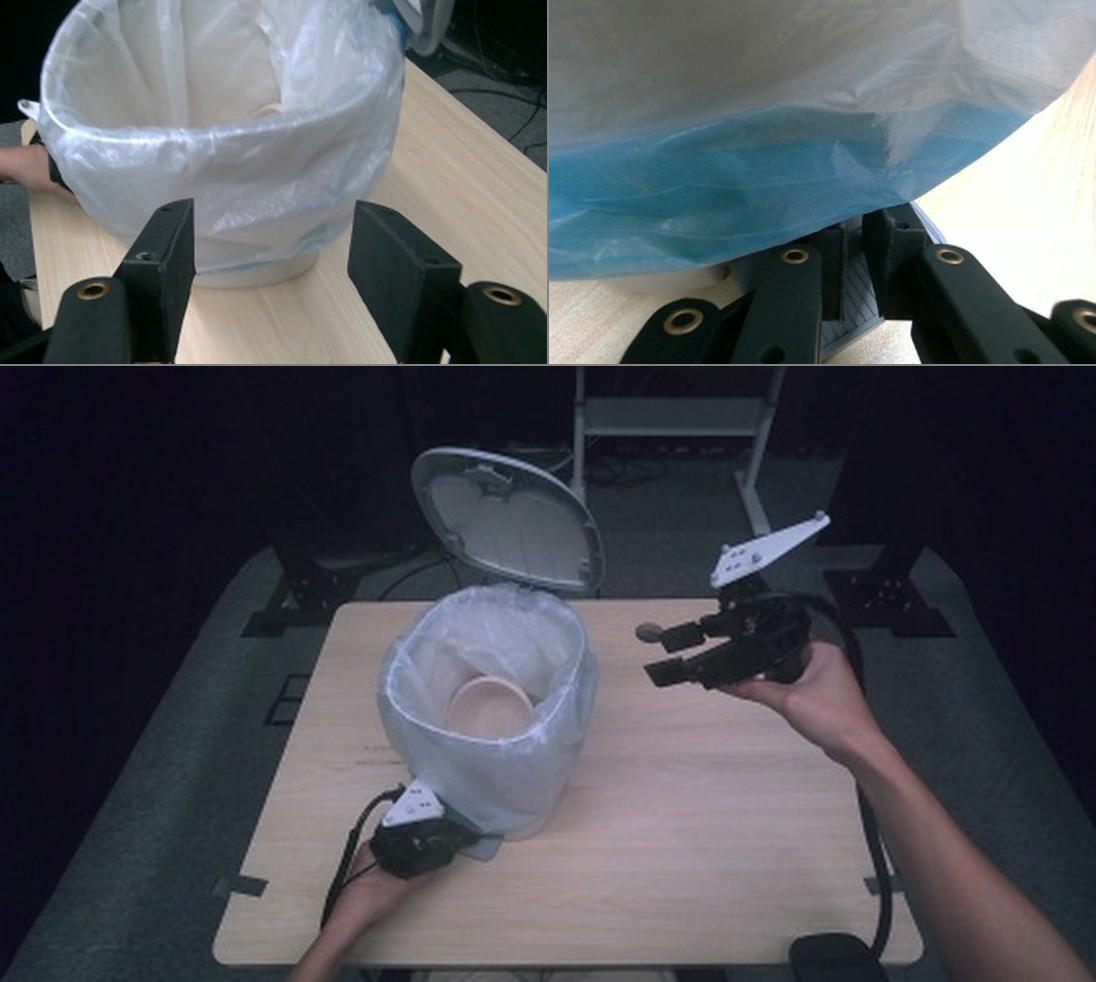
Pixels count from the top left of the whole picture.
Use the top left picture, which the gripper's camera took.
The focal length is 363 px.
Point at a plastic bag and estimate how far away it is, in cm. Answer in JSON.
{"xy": [218, 166], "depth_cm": 18.7}
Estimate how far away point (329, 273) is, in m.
0.39
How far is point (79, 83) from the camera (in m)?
0.24
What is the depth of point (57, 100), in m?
0.20
